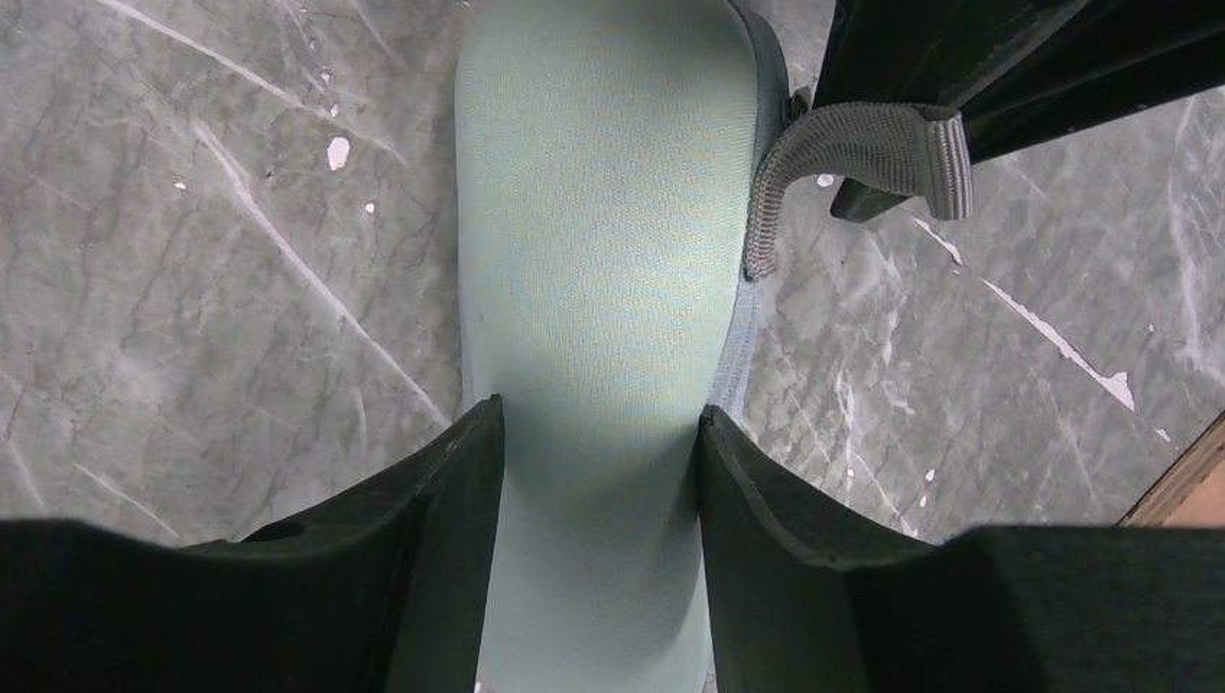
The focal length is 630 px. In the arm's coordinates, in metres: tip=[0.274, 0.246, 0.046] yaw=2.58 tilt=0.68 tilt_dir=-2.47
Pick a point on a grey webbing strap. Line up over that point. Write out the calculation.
Grey webbing strap: at (890, 145)
Going straight down, the gripper lands at: (599, 422)
Offset right in the picture: about 0.047 m
Offset up in the picture: about 0.062 m
Picture right, in the arm's axes = (cos(yaw), sin(yaw)) = (cos(2.58), sin(2.58)) = (-0.846, 0.533)
Picture up, in the arm's axes = (-sin(yaw), cos(yaw)) = (-0.533, -0.846)
Move = offset right * picture right + offset up * picture up = 0.047 * (-0.846, 0.533) + 0.062 * (-0.533, -0.846) = (-0.073, -0.027) m
Target = tip + move = (0.274, 0.246) + (-0.073, -0.027) = (0.201, 0.219) m
Distance to move = sqrt((-0.073)^2 + (-0.027)^2) = 0.078 m
Already lined up (within 0.02 m)? 0.078 >= 0.02, so no
